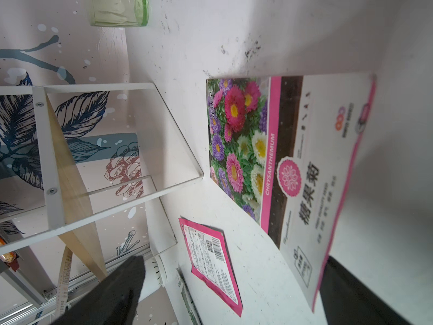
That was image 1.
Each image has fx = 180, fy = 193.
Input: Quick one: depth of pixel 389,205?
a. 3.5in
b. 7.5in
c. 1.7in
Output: a
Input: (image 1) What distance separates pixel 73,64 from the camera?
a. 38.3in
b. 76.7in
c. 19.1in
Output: c
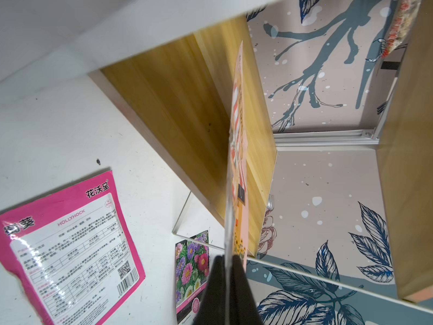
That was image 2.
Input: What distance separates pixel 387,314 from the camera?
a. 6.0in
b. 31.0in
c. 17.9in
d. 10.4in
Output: c
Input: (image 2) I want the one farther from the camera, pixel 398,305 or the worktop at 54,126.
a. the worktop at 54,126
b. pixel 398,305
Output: b
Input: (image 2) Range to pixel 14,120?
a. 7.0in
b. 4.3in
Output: a
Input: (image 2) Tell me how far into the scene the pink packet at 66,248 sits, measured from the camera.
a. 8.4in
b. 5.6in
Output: a
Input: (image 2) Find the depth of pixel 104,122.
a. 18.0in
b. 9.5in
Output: b
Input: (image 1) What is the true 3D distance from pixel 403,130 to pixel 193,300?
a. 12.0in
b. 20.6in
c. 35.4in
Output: b
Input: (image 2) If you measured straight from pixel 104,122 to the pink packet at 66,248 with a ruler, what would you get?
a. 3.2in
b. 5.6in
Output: b
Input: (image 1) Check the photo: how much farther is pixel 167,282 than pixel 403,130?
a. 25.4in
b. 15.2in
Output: a
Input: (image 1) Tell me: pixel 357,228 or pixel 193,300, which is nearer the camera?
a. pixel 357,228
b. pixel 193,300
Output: a
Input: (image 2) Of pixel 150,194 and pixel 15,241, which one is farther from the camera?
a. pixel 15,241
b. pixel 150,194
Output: b
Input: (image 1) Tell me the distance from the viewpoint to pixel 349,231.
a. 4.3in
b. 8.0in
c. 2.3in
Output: a
